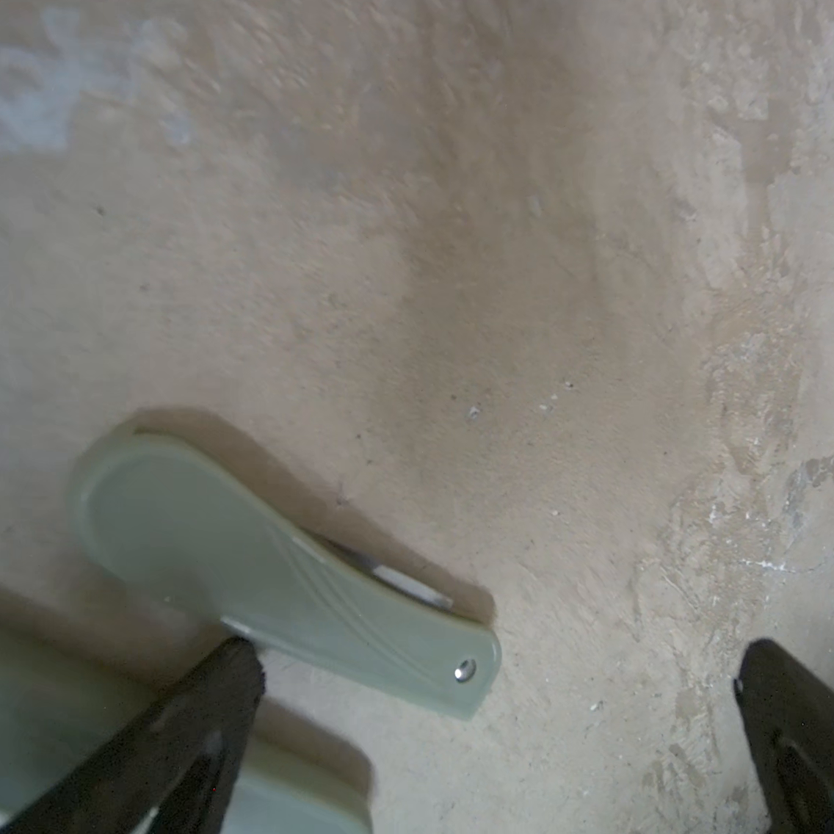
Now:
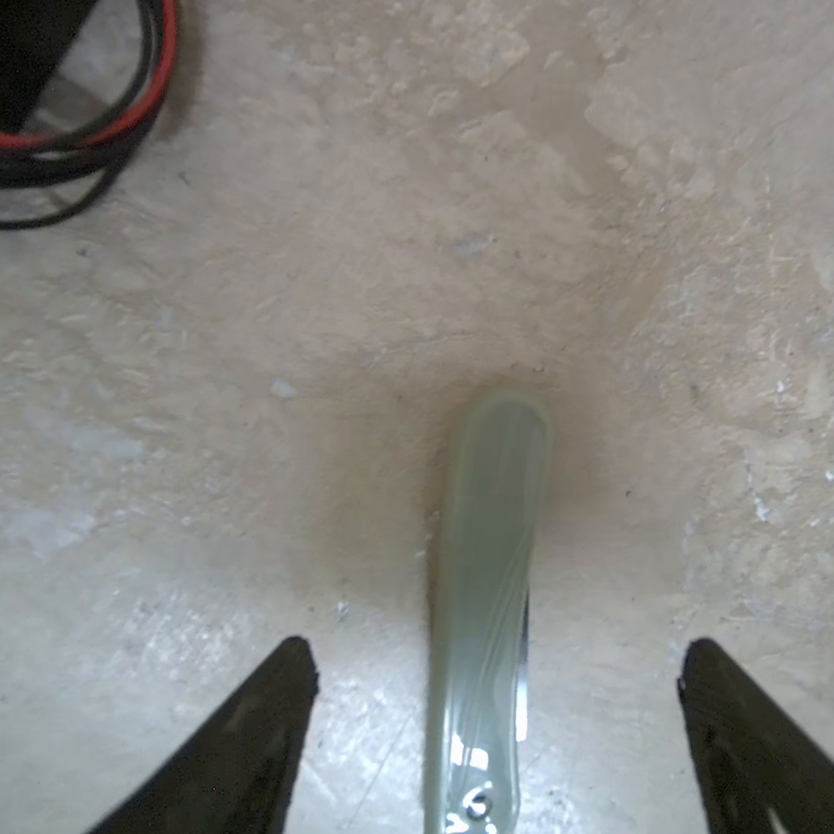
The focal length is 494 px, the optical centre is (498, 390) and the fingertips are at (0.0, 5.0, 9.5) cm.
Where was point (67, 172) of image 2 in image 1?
out of view
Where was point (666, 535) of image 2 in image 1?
[667, 498]
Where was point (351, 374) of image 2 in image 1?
[577, 234]
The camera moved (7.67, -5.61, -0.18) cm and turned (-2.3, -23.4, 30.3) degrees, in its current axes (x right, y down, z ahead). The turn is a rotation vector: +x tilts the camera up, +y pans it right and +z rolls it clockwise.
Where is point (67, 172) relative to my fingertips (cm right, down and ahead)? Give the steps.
In image 1: out of view, so can't triangulate
Estimated depth ~ 8.9 cm
Right of the camera ~ -7.8 cm
Down from the camera ~ -3.7 cm
Offset = (right, down, depth) - fingertips = (-7.8, -3.7, 8.9) - (0.0, 5.0, 9.5) = (-7.8, -8.7, -0.6) cm
Between the fingers? no
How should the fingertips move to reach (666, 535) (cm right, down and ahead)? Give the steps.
In image 1: (667, 498)
Lens distortion: small
Without the rotation = (667, 498) rotated by (2.3, 23.4, -30.3) degrees = (976, 315)
Shift in x = 976 - 666 = 310 px
Pixels from centre = 976 - 498 = 478 px
Depth = (focal length * move right - pixels from centre * move ahead) / shift = (494 * 7.67 - 478 * (-0.18)) / 310 = (3788.98 - (-86.04)) / 310 = 3875.02 / 310 = 12.5 cm
Right of the camera ~ 4.3 cm
Down from the camera ~ 3.4 cm
Offset = (right, down, depth) - fingertips = (4.3, 3.4, 12.5) - (0.0, 5.0, 9.5) = (4.3, -1.6, 3.0) cm
Between the fingers? no
